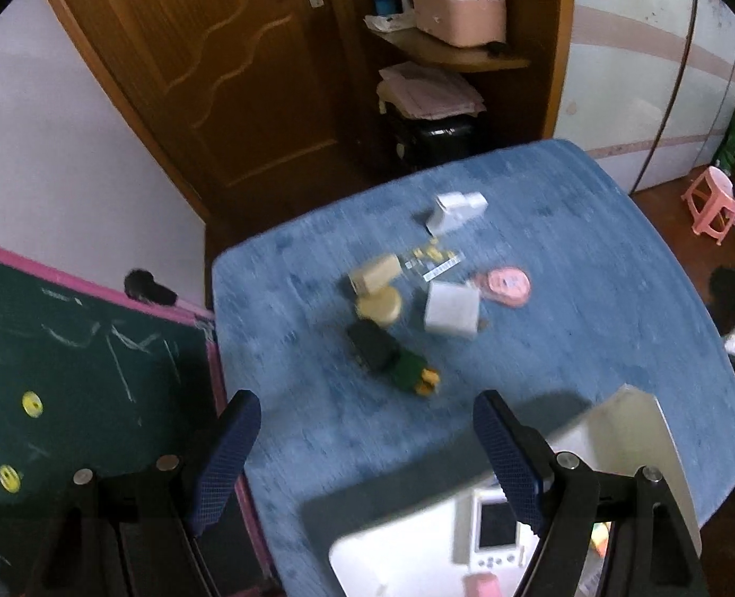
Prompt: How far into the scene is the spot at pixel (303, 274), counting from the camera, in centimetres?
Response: 41.1 centimetres

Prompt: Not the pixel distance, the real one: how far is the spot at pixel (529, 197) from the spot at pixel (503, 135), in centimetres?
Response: 64.1 centimetres

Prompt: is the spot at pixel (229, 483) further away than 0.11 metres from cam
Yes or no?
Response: no

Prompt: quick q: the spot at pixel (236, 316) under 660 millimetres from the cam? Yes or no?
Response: yes

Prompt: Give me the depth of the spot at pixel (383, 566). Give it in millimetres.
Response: 240 millimetres

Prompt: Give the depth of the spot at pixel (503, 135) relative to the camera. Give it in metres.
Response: 0.883 metres

